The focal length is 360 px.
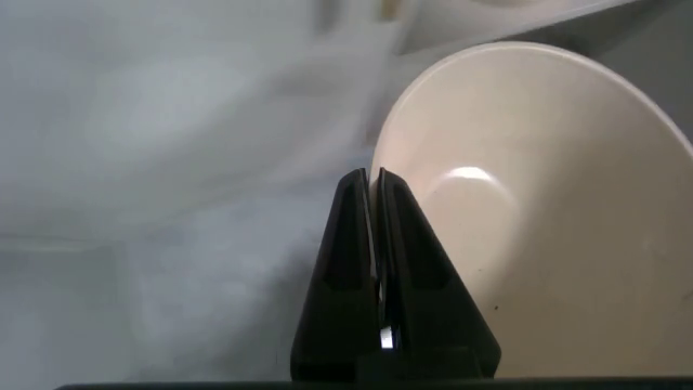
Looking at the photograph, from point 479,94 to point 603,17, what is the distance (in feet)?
1.646

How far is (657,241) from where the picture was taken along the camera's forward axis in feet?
0.477

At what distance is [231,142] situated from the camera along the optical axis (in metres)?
0.321

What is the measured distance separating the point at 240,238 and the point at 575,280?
586mm

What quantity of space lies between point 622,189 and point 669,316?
5.5 centimetres

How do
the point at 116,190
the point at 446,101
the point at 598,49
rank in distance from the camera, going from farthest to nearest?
the point at 598,49 > the point at 116,190 > the point at 446,101

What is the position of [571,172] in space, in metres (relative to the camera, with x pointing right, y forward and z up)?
(0.109, 0.168, 0.012)

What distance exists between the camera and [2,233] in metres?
0.324

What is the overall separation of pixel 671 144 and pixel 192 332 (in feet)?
2.265

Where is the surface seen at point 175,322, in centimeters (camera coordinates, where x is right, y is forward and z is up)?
(-30.5, 62.8, -22.5)

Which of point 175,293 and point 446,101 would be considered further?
point 175,293

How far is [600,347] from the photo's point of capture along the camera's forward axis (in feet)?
0.460

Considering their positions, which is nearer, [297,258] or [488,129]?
[488,129]

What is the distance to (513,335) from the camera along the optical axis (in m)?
0.154

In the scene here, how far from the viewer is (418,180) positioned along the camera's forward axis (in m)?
0.165

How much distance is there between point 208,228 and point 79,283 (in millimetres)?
213

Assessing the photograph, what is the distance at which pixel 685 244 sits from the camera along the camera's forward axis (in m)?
0.137

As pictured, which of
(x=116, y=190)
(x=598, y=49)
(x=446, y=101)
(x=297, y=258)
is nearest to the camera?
(x=446, y=101)

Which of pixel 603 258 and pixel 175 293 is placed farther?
pixel 175 293

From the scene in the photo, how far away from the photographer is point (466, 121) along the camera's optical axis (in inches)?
6.33

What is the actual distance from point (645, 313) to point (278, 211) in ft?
1.945

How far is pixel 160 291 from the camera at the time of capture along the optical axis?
63.0cm

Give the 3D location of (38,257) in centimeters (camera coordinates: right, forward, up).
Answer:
(-37.8, 42.7, -7.4)
